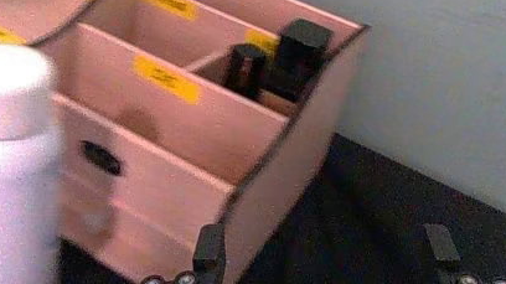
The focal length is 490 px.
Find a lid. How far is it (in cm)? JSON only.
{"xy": [1, 82], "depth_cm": 18.2}
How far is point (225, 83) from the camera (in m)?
0.32
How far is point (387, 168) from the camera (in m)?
0.45
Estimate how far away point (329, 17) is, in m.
0.37
